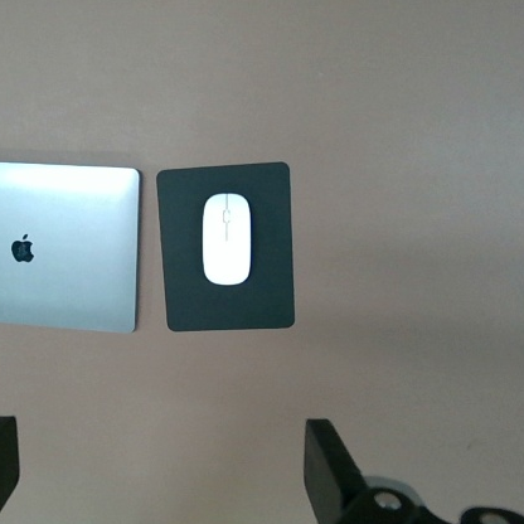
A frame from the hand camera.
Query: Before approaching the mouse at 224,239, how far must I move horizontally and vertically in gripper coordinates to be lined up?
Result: 5.0 centimeters right, then 4.8 centimeters up
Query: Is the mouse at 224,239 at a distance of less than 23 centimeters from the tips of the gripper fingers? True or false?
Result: False
